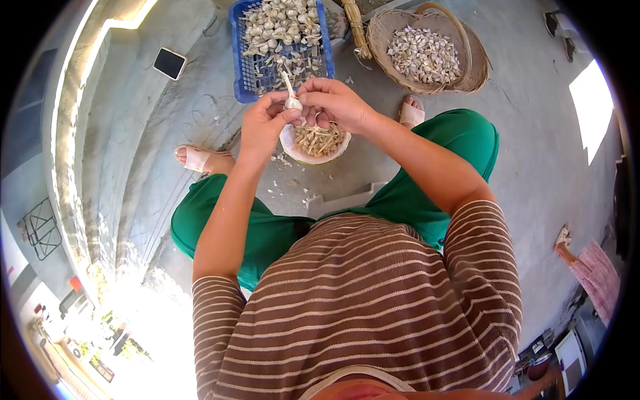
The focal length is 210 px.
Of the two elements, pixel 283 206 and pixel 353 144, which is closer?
pixel 353 144

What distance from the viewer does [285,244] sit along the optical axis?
0.496 m

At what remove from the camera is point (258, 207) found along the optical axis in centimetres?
61.2

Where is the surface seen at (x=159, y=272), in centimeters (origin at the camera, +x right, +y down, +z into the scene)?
(-147.9, 60.5, 147.0)

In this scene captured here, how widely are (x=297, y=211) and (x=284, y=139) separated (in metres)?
0.389

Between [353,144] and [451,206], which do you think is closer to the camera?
[451,206]

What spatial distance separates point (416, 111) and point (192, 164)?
842 mm

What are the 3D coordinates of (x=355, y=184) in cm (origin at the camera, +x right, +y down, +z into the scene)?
(17.0, -10.1, 85.9)

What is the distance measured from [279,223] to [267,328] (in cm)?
30.8

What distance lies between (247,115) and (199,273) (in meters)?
0.275

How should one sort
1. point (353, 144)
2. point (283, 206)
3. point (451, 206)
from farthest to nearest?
point (283, 206) → point (353, 144) → point (451, 206)

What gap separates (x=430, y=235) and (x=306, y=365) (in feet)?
1.148

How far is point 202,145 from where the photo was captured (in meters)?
0.686

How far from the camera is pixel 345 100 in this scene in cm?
27.0

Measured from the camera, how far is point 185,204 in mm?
377

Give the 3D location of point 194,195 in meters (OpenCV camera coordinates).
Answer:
(-0.265, -0.029, 0.396)

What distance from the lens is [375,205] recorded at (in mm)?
483

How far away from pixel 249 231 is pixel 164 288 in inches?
79.49

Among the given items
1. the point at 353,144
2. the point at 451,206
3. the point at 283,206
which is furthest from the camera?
the point at 283,206

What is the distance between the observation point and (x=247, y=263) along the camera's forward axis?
1.340 feet

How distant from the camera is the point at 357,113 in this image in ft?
0.893

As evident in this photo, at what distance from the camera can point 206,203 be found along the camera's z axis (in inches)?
15.86
